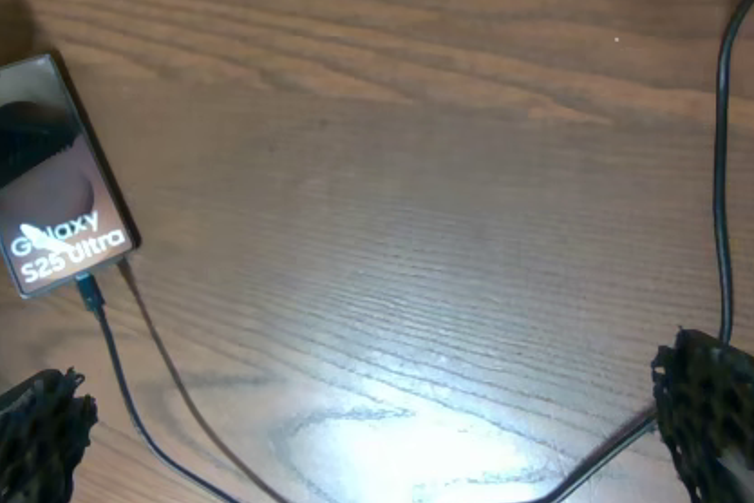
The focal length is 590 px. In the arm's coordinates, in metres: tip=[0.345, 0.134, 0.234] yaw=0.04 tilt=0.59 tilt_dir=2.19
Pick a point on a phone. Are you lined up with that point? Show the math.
Phone: at (58, 214)
Where the gripper would land: (502, 272)
Offset right in the picture ~ -0.291 m
Offset up in the picture ~ 0.030 m
Picture right, in the arm's axes = (cos(yaw), sin(yaw)) = (cos(0.04), sin(0.04)) = (0.999, 0.040)
Picture up, in the arm's axes = (-sin(yaw), cos(yaw)) = (-0.040, 0.999)
Move = offset right * picture right + offset up * picture up = -0.291 * (0.999, 0.040) + 0.030 * (-0.040, 0.999) = (-0.292, 0.018) m
Target = tip + move = (0.345, 0.134) + (-0.292, 0.018) = (0.053, 0.152) m
Length of the move = sqrt((-0.292)**2 + 0.018**2) = 0.293 m
Lined up (within 0.02 m)? 0.293 >= 0.02, so no
